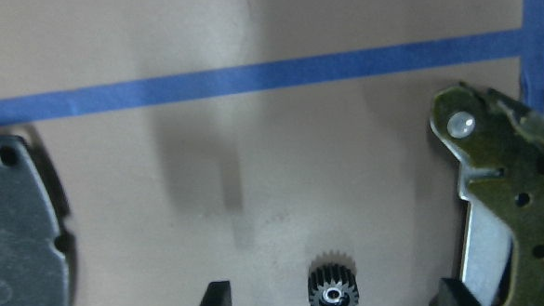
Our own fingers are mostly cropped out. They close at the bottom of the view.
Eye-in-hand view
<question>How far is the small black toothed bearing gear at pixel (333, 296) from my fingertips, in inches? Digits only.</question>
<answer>1.0</answer>
